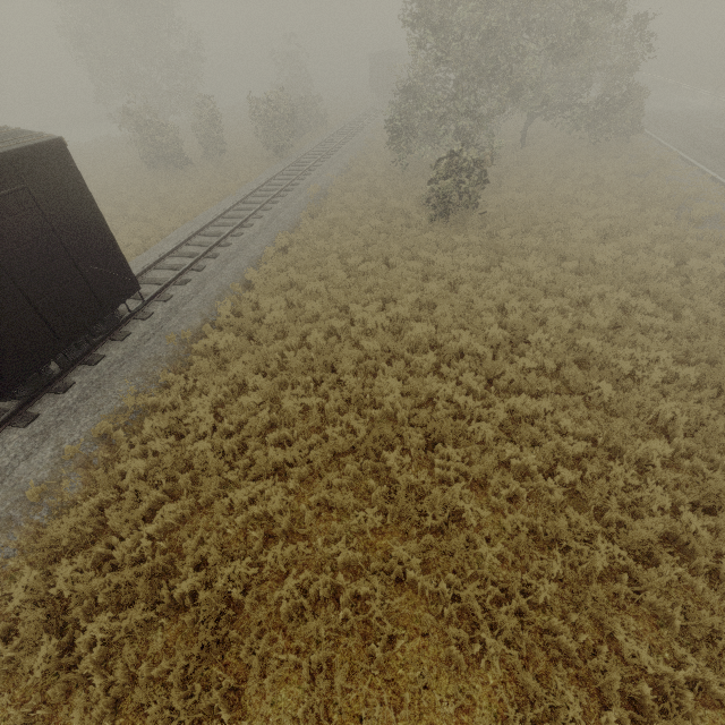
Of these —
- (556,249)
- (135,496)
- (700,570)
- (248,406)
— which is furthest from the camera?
(556,249)

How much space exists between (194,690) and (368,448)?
4.44 m

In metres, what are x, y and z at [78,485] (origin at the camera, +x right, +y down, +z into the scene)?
(-5.75, 2.49, 7.34)

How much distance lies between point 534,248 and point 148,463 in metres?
14.4

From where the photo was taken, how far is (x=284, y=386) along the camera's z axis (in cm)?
933

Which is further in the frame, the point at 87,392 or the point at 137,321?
the point at 137,321

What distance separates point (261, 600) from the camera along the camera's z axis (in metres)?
5.80

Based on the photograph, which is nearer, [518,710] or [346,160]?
[518,710]

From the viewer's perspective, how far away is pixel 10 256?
7.03 m

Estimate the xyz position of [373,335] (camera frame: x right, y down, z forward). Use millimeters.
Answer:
(295, -729, 9930)

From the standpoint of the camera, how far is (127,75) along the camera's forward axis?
32.2m

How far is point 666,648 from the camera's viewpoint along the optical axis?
16.6 feet

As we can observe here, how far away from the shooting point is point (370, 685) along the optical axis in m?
4.95

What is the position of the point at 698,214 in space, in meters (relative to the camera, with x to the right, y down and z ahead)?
(13.36, -5.88, 14.41)

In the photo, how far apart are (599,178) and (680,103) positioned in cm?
2731

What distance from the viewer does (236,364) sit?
9.46m

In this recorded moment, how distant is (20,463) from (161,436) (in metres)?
2.64

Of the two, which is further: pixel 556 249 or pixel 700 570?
pixel 556 249

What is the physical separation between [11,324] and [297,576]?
7.33 meters

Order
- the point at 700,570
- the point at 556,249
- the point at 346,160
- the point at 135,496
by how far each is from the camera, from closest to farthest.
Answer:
the point at 700,570
the point at 135,496
the point at 556,249
the point at 346,160

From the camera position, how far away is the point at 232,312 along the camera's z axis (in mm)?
12000

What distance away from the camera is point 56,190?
25.4 feet
